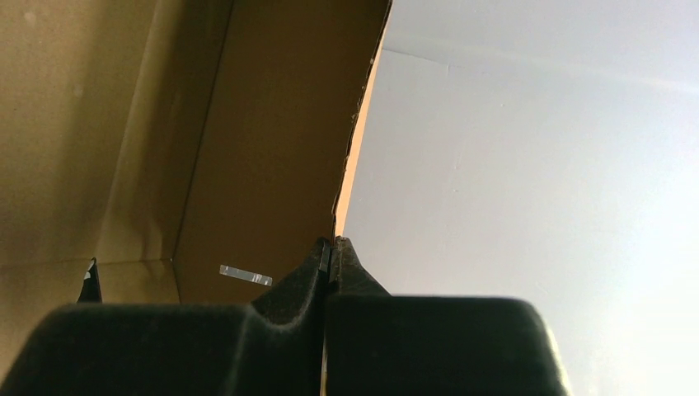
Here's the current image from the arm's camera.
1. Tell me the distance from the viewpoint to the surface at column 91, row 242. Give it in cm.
Around 14.9 cm
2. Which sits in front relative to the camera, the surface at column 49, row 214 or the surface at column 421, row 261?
The surface at column 49, row 214
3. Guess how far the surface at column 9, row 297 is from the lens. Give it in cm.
Around 11.8 cm
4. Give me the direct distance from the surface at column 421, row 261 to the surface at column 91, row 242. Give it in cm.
Around 56.0 cm
